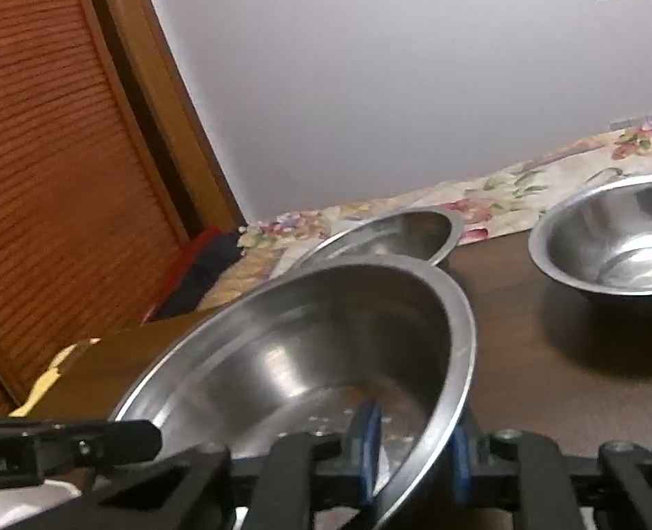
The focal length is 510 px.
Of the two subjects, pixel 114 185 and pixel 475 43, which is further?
pixel 475 43

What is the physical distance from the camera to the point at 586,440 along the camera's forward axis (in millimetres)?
177

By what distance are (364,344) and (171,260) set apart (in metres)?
1.296

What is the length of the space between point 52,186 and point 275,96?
1364mm

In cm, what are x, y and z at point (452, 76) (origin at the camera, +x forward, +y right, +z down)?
(195.3, 49.3, -77.8)

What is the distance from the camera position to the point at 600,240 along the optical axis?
0.891ft

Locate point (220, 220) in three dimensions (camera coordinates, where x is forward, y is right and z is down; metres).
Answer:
(2.435, -0.511, -0.217)

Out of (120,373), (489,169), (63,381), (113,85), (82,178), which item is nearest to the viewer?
(120,373)

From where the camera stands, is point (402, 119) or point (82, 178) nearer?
point (82, 178)

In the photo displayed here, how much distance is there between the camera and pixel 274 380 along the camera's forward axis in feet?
0.747

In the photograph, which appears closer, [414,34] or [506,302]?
[506,302]

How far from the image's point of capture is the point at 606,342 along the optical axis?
0.721ft

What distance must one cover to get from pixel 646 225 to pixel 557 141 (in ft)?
6.183

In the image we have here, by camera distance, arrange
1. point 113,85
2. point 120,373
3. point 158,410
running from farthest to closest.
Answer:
point 113,85, point 120,373, point 158,410

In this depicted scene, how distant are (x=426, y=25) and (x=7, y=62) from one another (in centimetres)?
155.0

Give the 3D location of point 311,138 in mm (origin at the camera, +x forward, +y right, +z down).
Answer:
(2301, -78, -579)

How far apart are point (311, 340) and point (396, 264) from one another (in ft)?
0.188

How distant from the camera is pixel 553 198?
3.475 feet

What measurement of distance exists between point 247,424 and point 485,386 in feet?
0.378

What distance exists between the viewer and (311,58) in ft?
6.950

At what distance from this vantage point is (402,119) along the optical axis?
2111mm

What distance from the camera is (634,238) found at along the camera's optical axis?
264mm

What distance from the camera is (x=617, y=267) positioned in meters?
0.264
